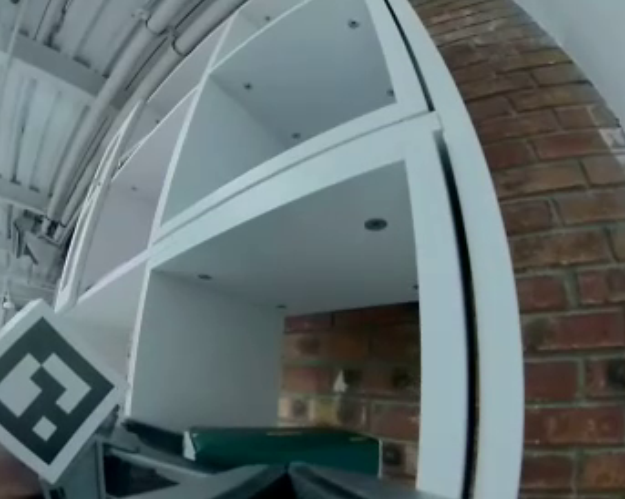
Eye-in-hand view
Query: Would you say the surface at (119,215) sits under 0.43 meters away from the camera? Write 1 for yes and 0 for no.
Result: 0
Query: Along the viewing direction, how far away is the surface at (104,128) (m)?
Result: 1.851 meters
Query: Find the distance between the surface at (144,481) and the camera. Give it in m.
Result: 0.096 meters
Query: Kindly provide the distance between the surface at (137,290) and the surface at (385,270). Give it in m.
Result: 0.371 meters
